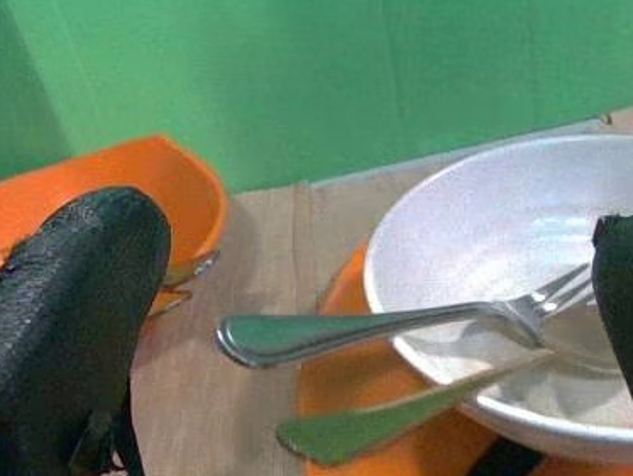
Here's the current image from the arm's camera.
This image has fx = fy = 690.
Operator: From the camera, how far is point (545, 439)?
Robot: Estimated at 19.1 centimetres.
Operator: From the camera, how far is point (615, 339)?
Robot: Estimated at 9.7 centimetres.
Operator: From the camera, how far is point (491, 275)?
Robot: Estimated at 30.3 centimetres.
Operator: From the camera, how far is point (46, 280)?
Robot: Estimated at 7.1 centimetres.
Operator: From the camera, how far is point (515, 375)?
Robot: Estimated at 25.3 centimetres.
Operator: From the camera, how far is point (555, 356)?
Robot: Estimated at 25.2 centimetres.
